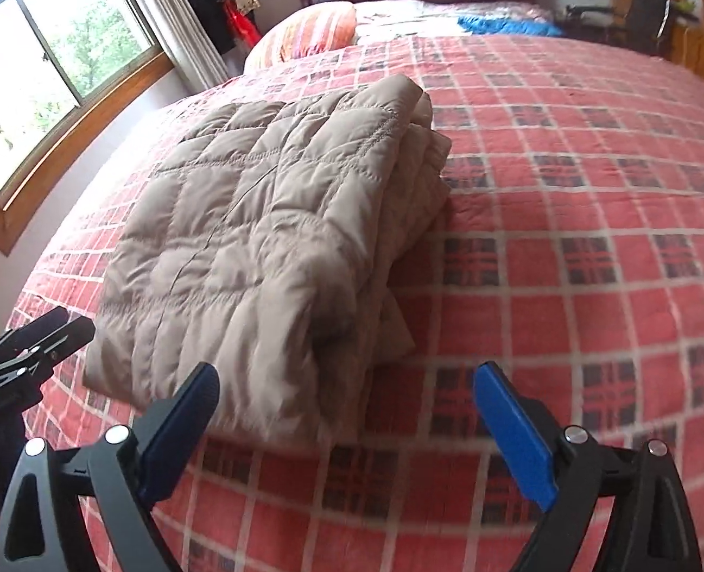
The real-world distance between the point at (486, 308) and the point at (607, 142) is approximately 9.6 inches.
The camera is separated from the point at (607, 142) by 9.5 inches.
Behind the point at (381, 445), at a greater camera distance, sits the point at (441, 143), by 2.1 inches.
